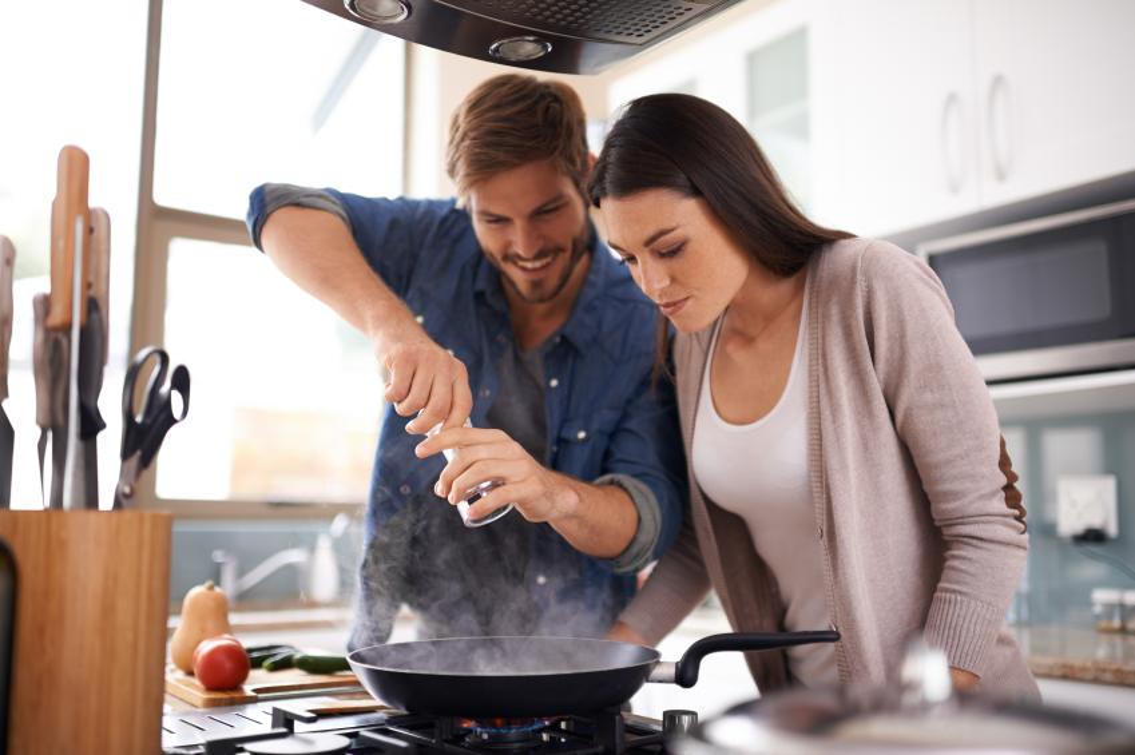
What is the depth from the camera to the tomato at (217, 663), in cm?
126.2
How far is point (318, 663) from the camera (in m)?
1.385
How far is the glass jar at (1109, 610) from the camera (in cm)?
227.3
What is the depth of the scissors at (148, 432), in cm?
77.9
